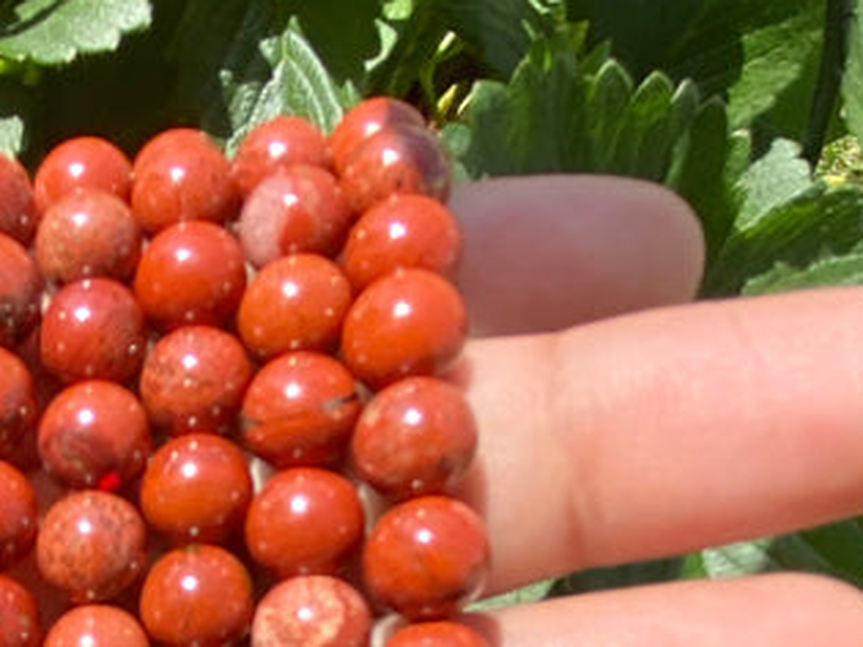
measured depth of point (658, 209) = 221 mm
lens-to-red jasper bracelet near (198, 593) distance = 212 mm
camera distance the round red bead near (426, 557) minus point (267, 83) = -43 mm
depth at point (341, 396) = 212 mm
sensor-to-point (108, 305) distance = 215 mm
